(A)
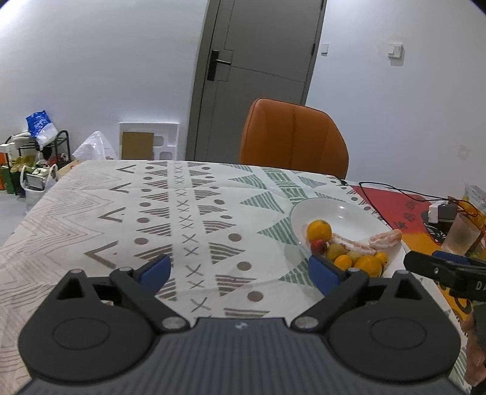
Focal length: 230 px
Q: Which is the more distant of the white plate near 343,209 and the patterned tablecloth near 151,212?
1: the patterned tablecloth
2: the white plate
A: 2: the white plate
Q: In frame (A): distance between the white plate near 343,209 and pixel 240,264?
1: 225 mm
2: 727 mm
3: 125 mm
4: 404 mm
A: 1: 225 mm
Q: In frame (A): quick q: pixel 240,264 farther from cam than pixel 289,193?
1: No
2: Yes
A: 1: No
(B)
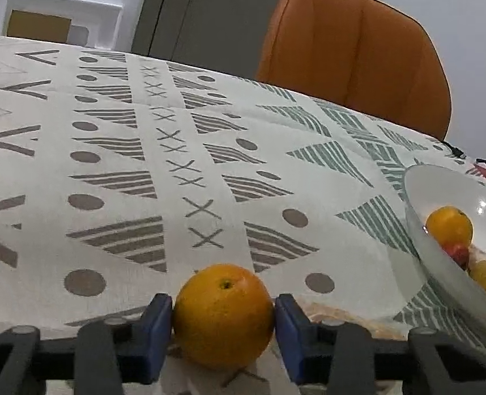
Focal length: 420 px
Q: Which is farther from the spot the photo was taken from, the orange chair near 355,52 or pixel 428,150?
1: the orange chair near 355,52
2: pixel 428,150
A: 1: the orange chair near 355,52
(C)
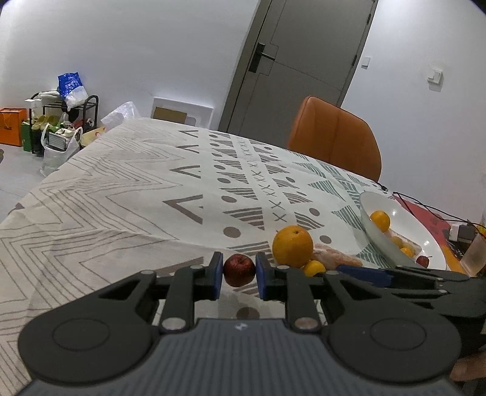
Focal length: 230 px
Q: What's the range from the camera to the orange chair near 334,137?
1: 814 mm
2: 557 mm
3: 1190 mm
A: 1: 814 mm
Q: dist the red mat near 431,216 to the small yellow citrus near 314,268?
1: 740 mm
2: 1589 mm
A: 1: 740 mm
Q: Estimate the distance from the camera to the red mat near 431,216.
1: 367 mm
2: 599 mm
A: 2: 599 mm
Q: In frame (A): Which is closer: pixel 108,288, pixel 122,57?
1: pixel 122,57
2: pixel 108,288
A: 2: pixel 108,288
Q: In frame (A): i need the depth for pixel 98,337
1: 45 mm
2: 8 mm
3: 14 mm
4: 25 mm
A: 1: 45 mm
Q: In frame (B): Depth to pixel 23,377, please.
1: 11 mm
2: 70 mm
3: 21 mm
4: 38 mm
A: 2: 70 mm
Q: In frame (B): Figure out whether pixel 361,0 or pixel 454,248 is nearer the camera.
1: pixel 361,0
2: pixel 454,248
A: 2: pixel 454,248
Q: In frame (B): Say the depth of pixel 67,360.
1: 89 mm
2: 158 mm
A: 1: 89 mm
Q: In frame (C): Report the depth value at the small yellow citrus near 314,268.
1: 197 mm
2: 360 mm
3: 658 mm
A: 1: 197 mm
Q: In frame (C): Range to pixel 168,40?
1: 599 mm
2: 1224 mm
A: 2: 1224 mm
